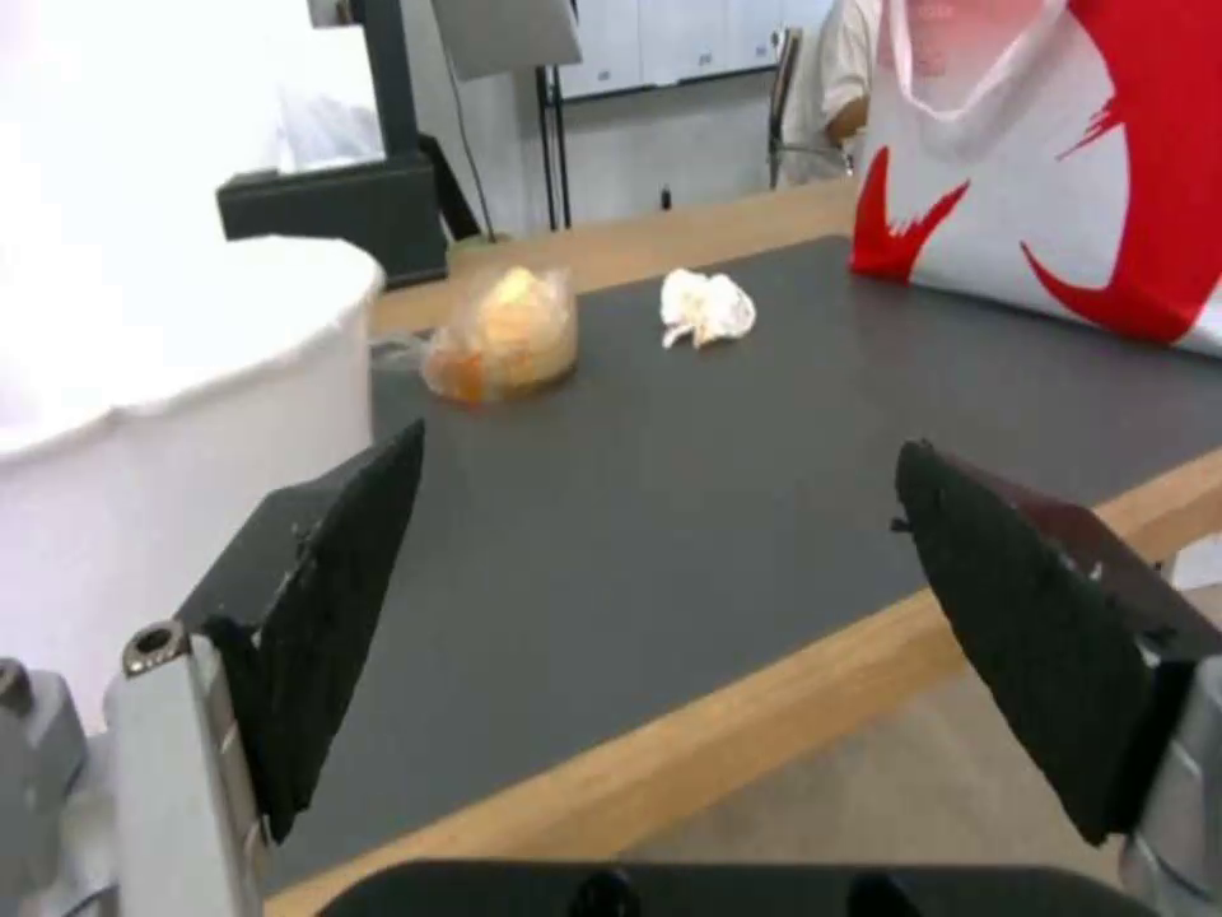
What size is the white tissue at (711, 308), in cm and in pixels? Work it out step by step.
Actual span ≈ 7.0 cm
Edge pixels: (661, 308), (755, 308)
Apparent span = 755 - 661 = 94 px
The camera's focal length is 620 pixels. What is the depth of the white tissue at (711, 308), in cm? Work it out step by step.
Depth = focal length · actual span / apparent span = 620 · 7.0 / 94 = 46.2 cm
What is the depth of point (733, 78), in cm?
347.0
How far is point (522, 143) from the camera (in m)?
3.090
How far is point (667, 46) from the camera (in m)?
3.194
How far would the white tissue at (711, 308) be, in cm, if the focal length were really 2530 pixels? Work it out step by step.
Depth = focal length · actual span / apparent span = 2530 · 7.0 / 94 = 188.4 cm
